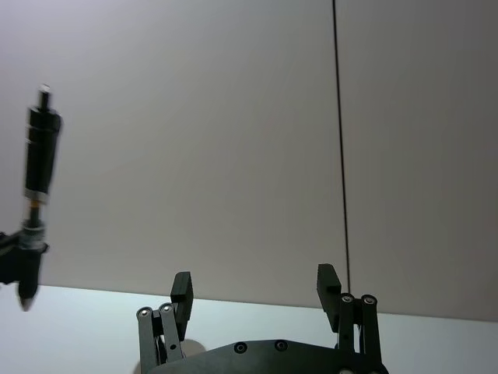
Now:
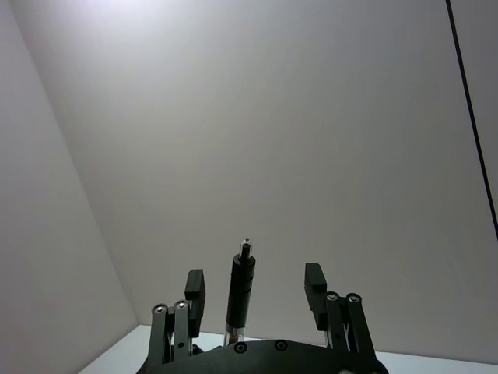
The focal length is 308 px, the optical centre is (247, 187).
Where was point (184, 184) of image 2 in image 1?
[66, 119]
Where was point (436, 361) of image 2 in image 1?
[284, 306]
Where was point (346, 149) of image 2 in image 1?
[234, 104]
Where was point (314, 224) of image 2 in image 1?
[197, 175]
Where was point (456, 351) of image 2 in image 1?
[301, 296]
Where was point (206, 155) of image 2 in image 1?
[94, 90]
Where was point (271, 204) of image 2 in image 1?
[157, 152]
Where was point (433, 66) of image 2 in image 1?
[314, 38]
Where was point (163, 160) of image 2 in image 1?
[43, 88]
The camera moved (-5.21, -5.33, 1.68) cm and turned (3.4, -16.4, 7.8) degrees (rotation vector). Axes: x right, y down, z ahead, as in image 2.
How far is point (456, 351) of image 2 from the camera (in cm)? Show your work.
Match in image 1: (301, 296)
Lens distortion: small
With the camera's turn undone = (301, 296) rotated by (-3.4, 16.4, -7.8) degrees = (420, 314)
Parallax in y = 314 − 351 = -37 px
Pixels from centre = 314 − 187 = 127 px
Depth = (focal length × move down − pixels from centre × move ahead) ÷ parallax = (308 × (-5.33) − 127 × 1.68) ÷ (-37) = (-1641.64 − 213.36) ÷ (-37) = -1855 ÷ (-37) = 50.1 cm
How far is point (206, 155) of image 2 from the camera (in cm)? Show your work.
Match in image 1: (94, 90)
Lens distortion: small
With the camera's turn undone = (94, 90) rotated by (-3.4, 16.4, -7.8) degrees = (185, 131)
Parallax in y = 131 − 155 = -24 px
Pixels from centre = 131 − 187 = -56 px
Depth = (focal length × move down − pixels from centre × move ahead) ÷ parallax = (308 × (-5.33) − (-56) × 1.68) ÷ (-24) = (-1641.64 − (-94.08)) ÷ (-24) = -1547.56 ÷ (-24) = 64.5 cm
